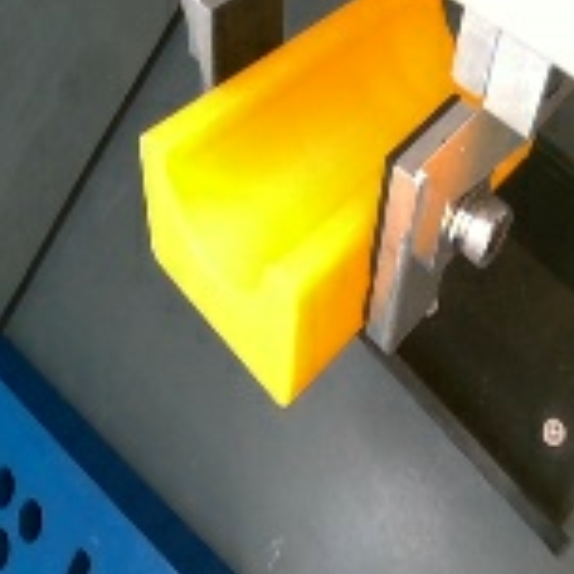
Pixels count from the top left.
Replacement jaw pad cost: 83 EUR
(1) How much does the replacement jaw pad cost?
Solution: The replacement jaw pad costs 83 EUR.
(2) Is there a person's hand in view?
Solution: No, there's no hand in view.
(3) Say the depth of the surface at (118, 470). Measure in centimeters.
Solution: Roughly 35.0 cm
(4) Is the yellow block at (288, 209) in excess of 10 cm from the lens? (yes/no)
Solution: Yes
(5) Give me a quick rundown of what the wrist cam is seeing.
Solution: A yellow-orange block with a curved groove along its top sits between metal gripper jaws. Below it is a dark grey surface, with a blue panel with round holes at the lower left. A black plate with a small screw in it is on the right.
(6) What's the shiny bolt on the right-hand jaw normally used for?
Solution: A bolt like that is normally used to fasten parts together.
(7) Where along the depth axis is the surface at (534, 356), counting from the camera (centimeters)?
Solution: Roughly 28.7 cm
